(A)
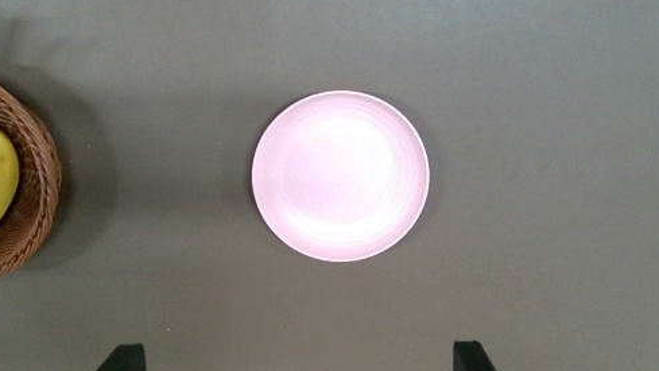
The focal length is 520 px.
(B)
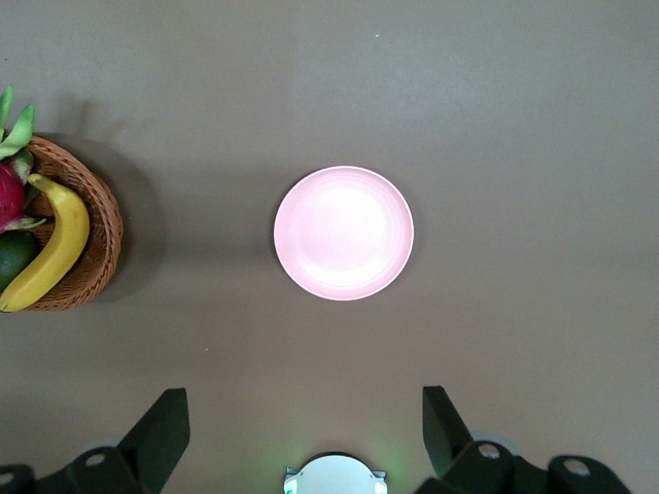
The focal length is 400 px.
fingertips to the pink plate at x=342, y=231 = 16.3 inches.
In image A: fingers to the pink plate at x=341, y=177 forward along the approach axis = 16.8 inches.
